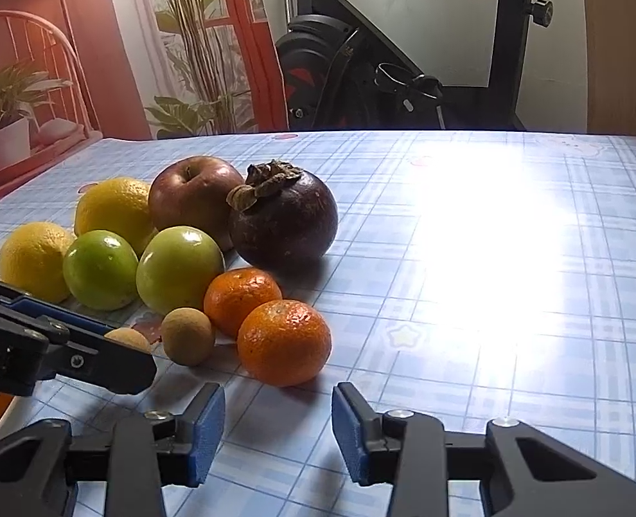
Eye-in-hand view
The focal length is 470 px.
### Is the spot at pixel column 332, row 80 or is the spot at pixel column 127, row 107 the farther one from the camera? Use a full sentence.
When the spot at pixel column 332, row 80 and the spot at pixel column 127, row 107 are compared by camera distance, the farther is the spot at pixel column 332, row 80.

### Is the spot at pixel column 380, row 386 or is the spot at pixel column 468, row 229 the farther one from the camera? Use a full sentence.
When the spot at pixel column 380, row 386 and the spot at pixel column 468, row 229 are compared by camera distance, the farther is the spot at pixel column 468, row 229.

### Is the spot at pixel column 288, row 70 or is the spot at pixel column 179, row 476 the farther one from the camera? Use a full sentence.
When the spot at pixel column 288, row 70 and the spot at pixel column 179, row 476 are compared by camera distance, the farther is the spot at pixel column 288, row 70.

### Estimate how far from the lens the spot at pixel column 155, row 326 is. Use a full sentence.
The spot at pixel column 155, row 326 appears at a camera distance of 24.7 centimeters.

